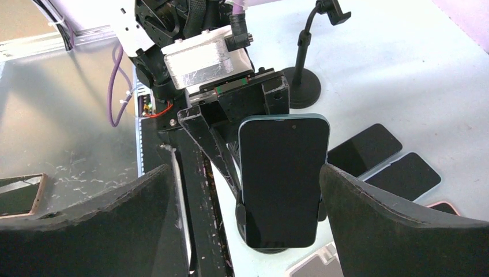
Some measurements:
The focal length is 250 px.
Looking down the gripper's axis, how far ahead of the tips is the blue phone at <284, 141>? 4.4 centimeters
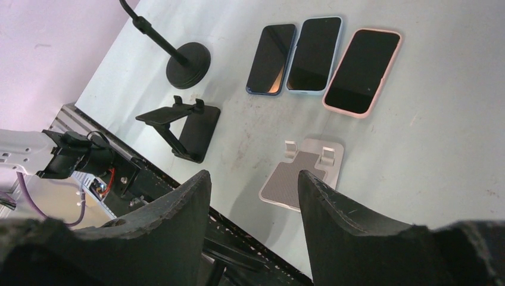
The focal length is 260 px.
Looking down the gripper's axis, how far ahead of the tips is the black phone stand at <190, 146>? 23.3 centimeters
